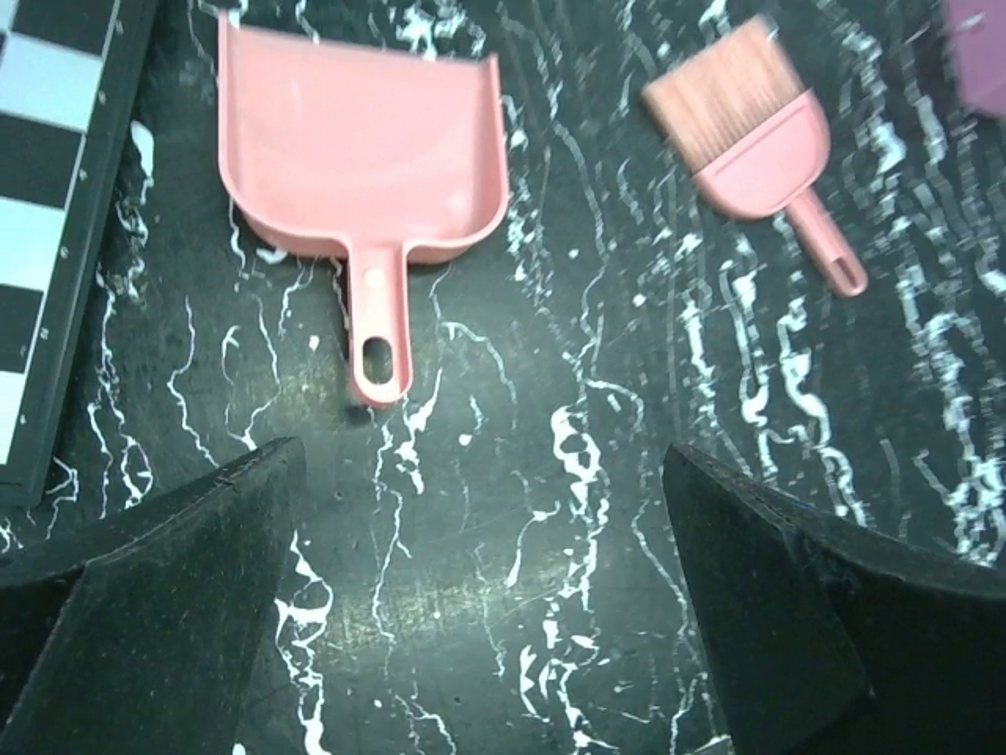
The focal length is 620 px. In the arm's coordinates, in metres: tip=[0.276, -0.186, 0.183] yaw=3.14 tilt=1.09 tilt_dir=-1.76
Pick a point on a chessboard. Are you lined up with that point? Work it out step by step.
Chessboard: pixel (71, 54)
Where the gripper would land if lowered vertically: (372, 477)
Offset right in the picture ≈ -0.143 m
Offset up in the picture ≈ 0.181 m
Picture right, in the arm's axes = (cos(yaw), sin(yaw)) = (cos(3.14), sin(3.14)) = (-1.000, 0.002)
Picture up, in the arm's axes = (-sin(yaw), cos(yaw)) = (-0.002, -1.000)
Move = offset right × picture right + offset up × picture up = -0.143 × (-1.000, 0.002) + 0.181 × (-0.002, -1.000) = (0.143, -0.181) m
Target = tip + move = (0.276, -0.186) + (0.143, -0.181) = (0.419, -0.367) m
Distance to move = √(0.143² + (-0.181)²) = 0.231 m
Lined up (within 0.02 m)? 0.231 ≥ 0.02, so no
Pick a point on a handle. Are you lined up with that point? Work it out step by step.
Handle: pixel (833, 255)
Where the gripper would land if lowered vertically: (372, 477)
Offset right in the picture ≈ 0.301 m
Offset up in the picture ≈ 0.151 m
Picture right, in the arm's axes = (cos(yaw), sin(yaw)) = (cos(3.14), sin(3.14)) = (-1.000, 0.002)
Picture up, in the arm's axes = (-sin(yaw), cos(yaw)) = (-0.002, -1.000)
Move = offset right × picture right + offset up × picture up = 0.301 × (-1.000, 0.002) + 0.151 × (-0.002, -1.000) = (-0.301, -0.150) m
Target = tip + move = (0.276, -0.186) + (-0.301, -0.150) = (-0.025, -0.336) m
Distance to move = √((-0.301)² + (-0.150)²) = 0.336 m
Lined up (within 0.02 m)? 0.336 ≥ 0.02, so no
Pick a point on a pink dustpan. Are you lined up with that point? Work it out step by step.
Pink dustpan: pixel (365, 153)
Where the gripper would land if lowered vertically: (372, 477)
Offset right in the picture ≈ -0.012 m
Offset up in the picture ≈ 0.168 m
Picture right, in the arm's axes = (cos(yaw), sin(yaw)) = (cos(3.14), sin(3.14)) = (-1.000, 0.002)
Picture up, in the arm's axes = (-sin(yaw), cos(yaw)) = (-0.002, -1.000)
Move = offset right × picture right + offset up × picture up = -0.012 × (-1.000, 0.002) + 0.168 × (-0.002, -1.000) = (0.012, -0.168) m
Target = tip + move = (0.276, -0.186) + (0.012, -0.168) = (0.288, -0.354) m
Distance to move = √(0.012² + (-0.168)²) = 0.168 m
Lined up (within 0.02 m)? 0.168 ≥ 0.02, so no
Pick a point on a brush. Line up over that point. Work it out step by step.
Brush: pixel (734, 109)
Where the gripper would land if lowered vertically: (372, 477)
Offset right in the picture ≈ 0.224 m
Offset up in the picture ≈ 0.242 m
Picture right, in the arm's axes = (cos(yaw), sin(yaw)) = (cos(3.14), sin(3.14)) = (-1.000, 0.002)
Picture up, in the arm's axes = (-sin(yaw), cos(yaw)) = (-0.002, -1.000)
Move = offset right × picture right + offset up × picture up = 0.224 × (-1.000, 0.002) + 0.242 × (-0.002, -1.000) = (-0.224, -0.242) m
Target = tip + move = (0.276, -0.186) + (-0.224, -0.242) = (0.052, -0.428) m
Distance to move = √((-0.224)² + (-0.242)²) = 0.330 m
Lined up before the move (within 0.02 m)? 0.330 ≥ 0.02, so no
